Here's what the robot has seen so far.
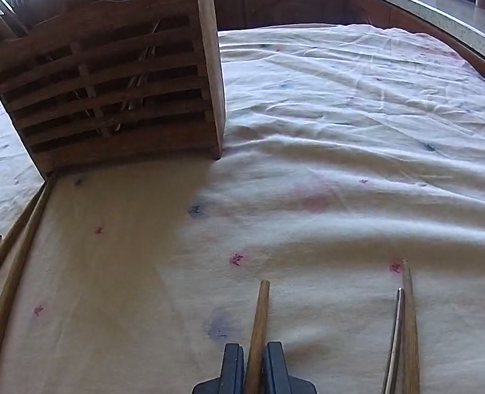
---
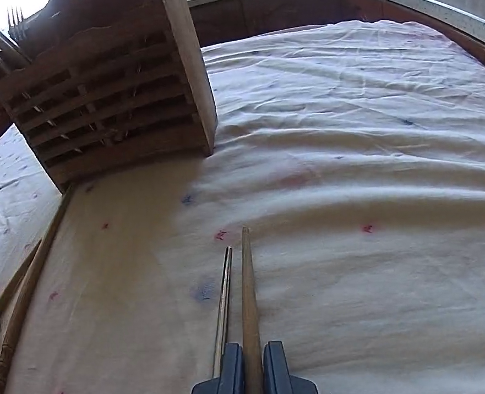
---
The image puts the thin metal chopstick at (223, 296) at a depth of 145 mm.
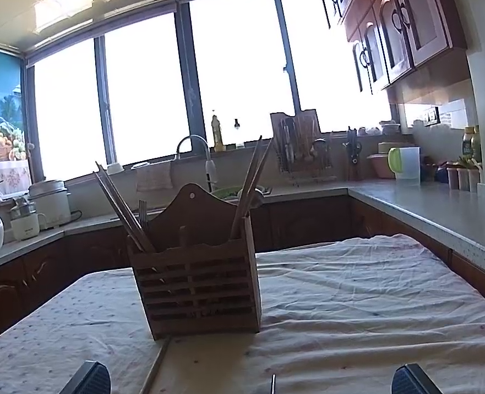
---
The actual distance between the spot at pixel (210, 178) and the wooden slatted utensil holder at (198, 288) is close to 1532 mm.
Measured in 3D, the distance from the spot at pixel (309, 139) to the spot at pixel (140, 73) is 1311 mm.
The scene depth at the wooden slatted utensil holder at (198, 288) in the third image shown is 386 mm.
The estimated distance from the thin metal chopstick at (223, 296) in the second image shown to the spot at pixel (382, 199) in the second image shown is 96 mm.
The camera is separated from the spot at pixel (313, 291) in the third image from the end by 138 mm.
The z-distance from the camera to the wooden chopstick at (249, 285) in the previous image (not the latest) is 144 mm.
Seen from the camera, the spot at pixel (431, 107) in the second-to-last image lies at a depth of 238 mm.
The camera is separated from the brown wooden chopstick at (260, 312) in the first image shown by 132 mm.
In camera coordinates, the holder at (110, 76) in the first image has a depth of 182 mm.
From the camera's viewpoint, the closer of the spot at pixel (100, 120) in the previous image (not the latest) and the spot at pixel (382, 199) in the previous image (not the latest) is the spot at pixel (382, 199) in the previous image (not the latest).
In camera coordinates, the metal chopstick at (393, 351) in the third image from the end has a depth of 112 mm.
